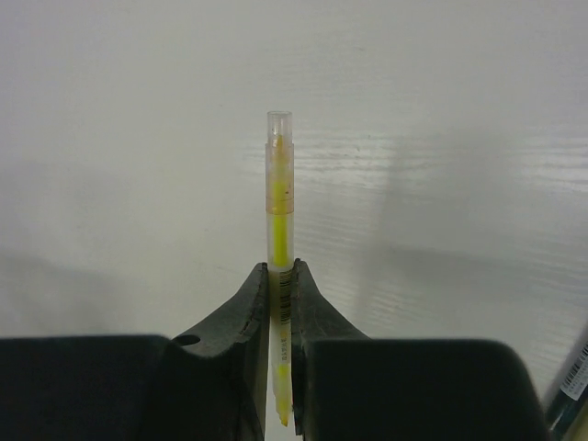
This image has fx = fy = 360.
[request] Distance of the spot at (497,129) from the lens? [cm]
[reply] 16.4 centimeters.
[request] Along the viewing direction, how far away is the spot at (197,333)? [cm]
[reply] 7.7 centimeters.
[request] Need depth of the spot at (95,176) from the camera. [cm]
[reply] 29.8 centimeters.
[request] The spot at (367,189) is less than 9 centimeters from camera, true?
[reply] No.
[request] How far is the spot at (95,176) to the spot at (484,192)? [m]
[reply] 0.286 meters.
